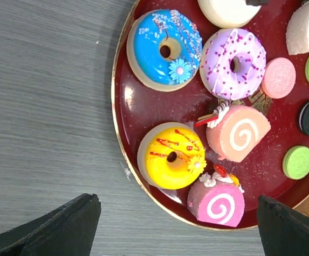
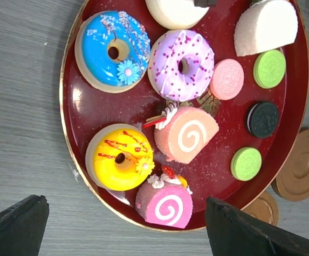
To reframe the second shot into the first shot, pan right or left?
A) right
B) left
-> B)
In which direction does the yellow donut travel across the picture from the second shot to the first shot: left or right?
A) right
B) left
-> A)
